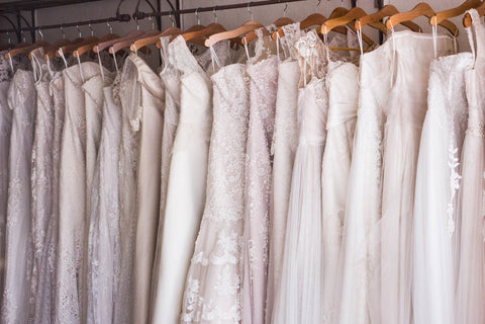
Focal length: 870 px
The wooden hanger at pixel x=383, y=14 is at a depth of 3.54 m.
